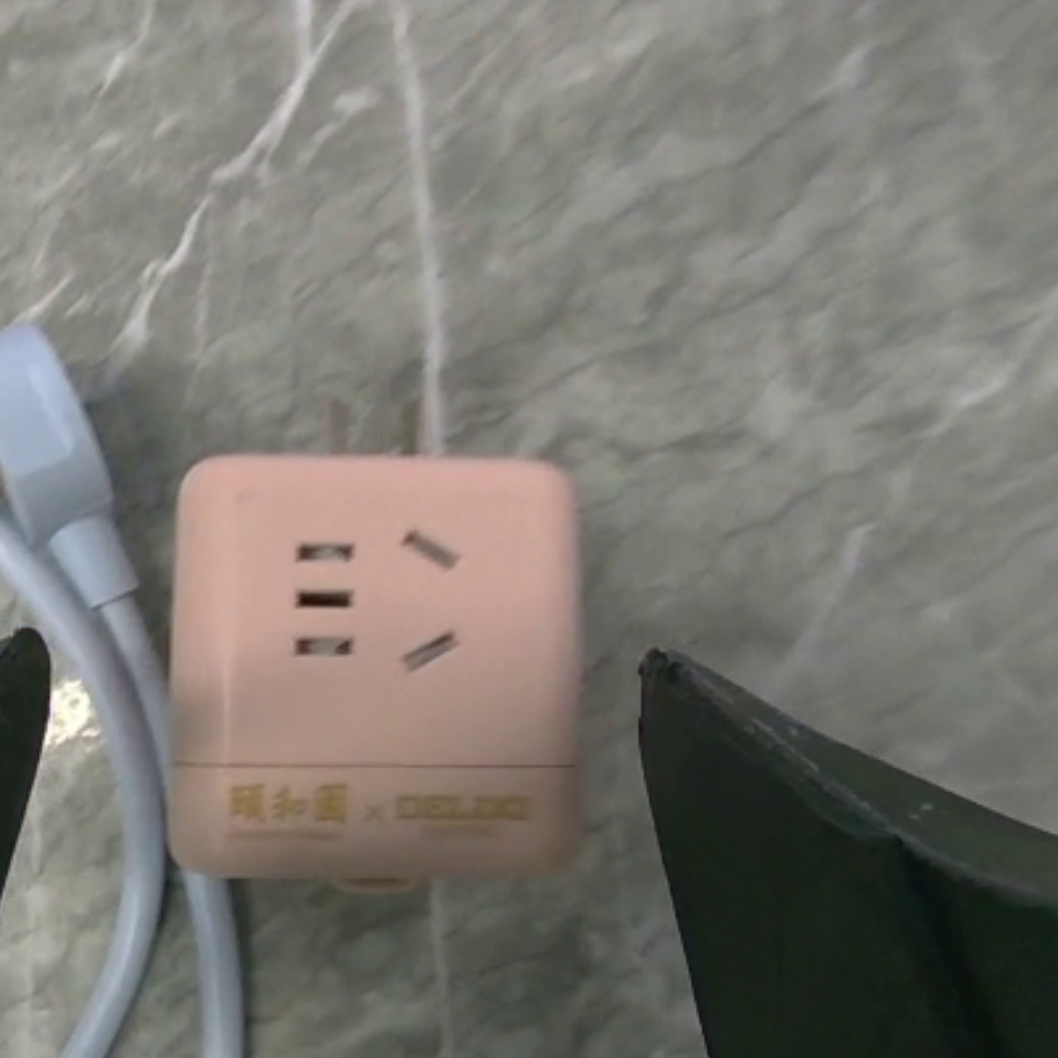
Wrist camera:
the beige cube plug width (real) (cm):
6
